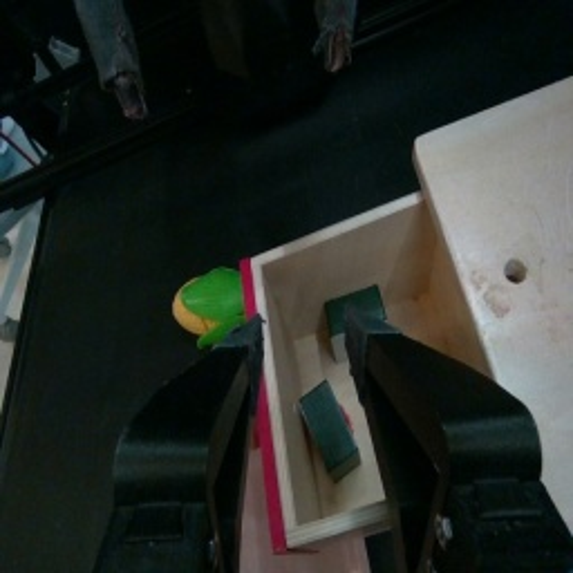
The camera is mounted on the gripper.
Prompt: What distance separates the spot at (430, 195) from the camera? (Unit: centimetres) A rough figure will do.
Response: 19

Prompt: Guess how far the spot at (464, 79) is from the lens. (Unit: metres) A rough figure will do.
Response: 0.34

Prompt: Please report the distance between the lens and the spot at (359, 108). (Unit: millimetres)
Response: 363

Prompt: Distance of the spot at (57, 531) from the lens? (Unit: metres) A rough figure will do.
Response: 0.28

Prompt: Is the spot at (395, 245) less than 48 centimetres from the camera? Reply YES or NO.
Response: YES

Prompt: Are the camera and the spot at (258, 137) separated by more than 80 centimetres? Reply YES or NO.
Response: NO

